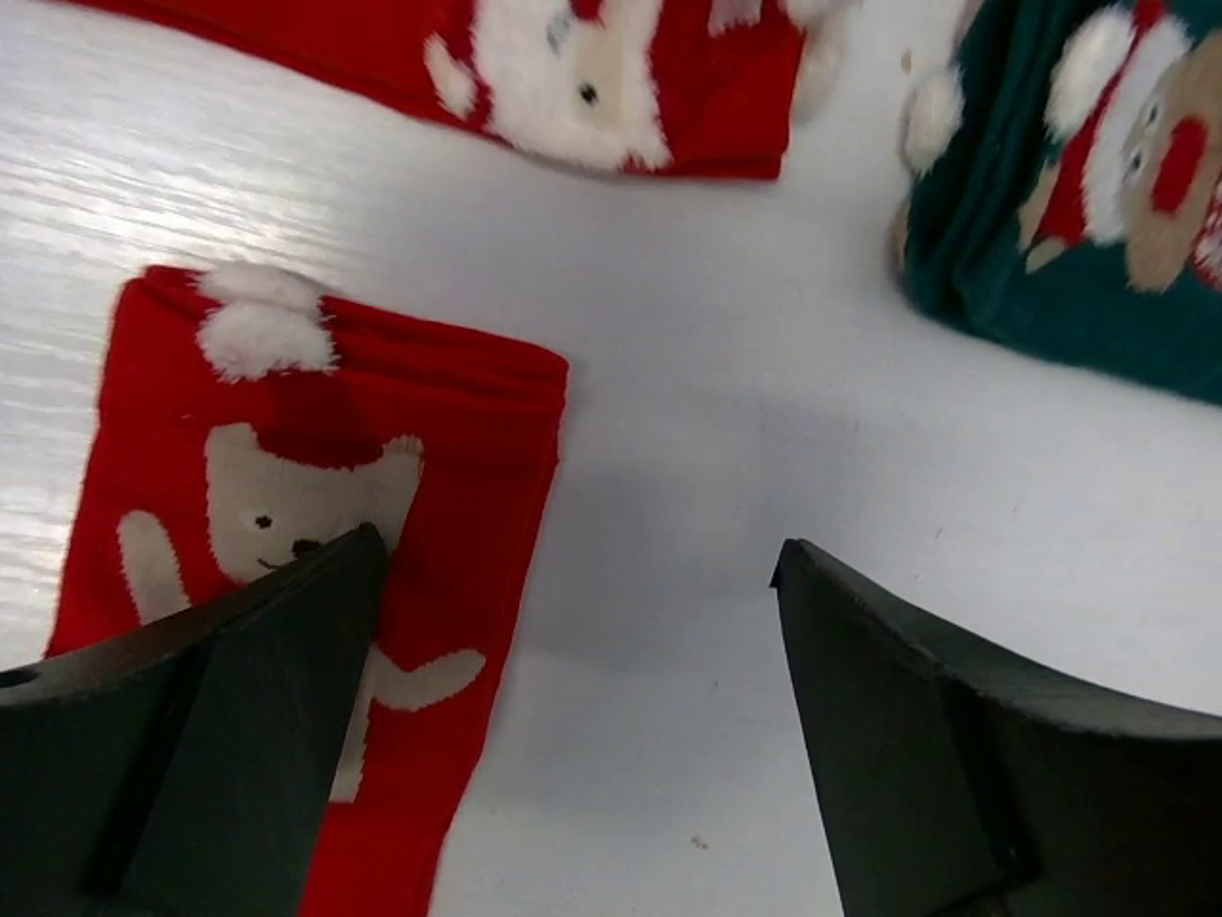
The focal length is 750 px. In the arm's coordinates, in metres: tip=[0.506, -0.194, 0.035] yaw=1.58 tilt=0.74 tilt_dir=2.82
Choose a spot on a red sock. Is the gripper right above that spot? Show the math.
Red sock: pixel (669, 86)
Going straight down, the gripper lands at: (560, 530)
Error right in the image ≈ 0.016 m
Error up in the image ≈ 0.087 m
Image right, in the arm's axes = (cos(yaw), sin(yaw)) = (cos(1.58), sin(1.58)) = (-0.009, 1.000)
Image up, in the arm's axes = (-sin(yaw), cos(yaw)) = (-1.000, -0.009)
Move = error right · image right + error up · image up = 0.016 · (-0.009, 1.000) + 0.087 · (-1.000, -0.009) = (-0.087, 0.015) m
New position = tip + move = (0.506, -0.194) + (-0.087, 0.015) = (0.419, -0.179) m
Distance to move = √((-0.087)² + 0.015²) = 0.088 m
Lined up (within 0.02 m)? 0.088 ≥ 0.02, so no
